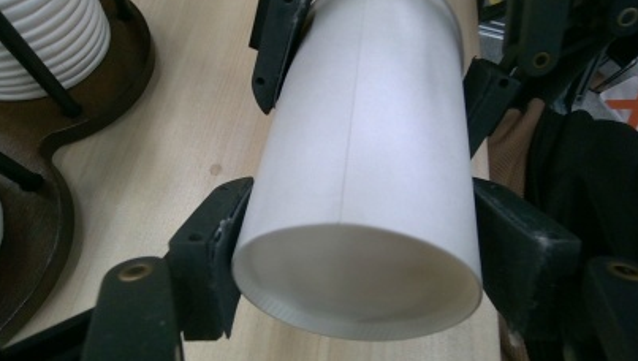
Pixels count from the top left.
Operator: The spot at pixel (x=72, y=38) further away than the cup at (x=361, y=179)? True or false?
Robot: True
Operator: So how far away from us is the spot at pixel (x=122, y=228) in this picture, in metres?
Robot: 0.156 m
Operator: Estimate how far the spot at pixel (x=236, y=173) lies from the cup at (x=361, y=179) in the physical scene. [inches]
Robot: 4.9 in
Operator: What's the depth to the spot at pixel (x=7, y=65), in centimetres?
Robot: 14.2 cm
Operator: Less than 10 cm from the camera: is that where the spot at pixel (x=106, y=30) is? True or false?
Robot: False
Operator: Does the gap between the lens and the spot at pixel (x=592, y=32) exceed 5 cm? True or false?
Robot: True
